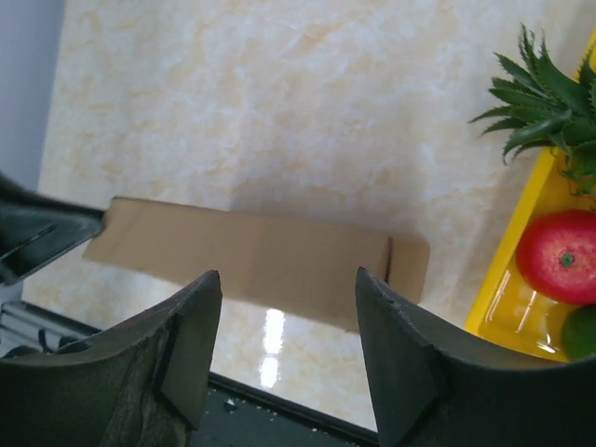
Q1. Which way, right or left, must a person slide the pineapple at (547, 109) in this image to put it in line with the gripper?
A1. left

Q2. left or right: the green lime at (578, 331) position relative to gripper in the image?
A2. right

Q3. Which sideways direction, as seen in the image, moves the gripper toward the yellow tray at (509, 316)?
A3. right

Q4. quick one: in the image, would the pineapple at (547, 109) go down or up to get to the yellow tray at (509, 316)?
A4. down

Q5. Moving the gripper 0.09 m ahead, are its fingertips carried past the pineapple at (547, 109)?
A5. no

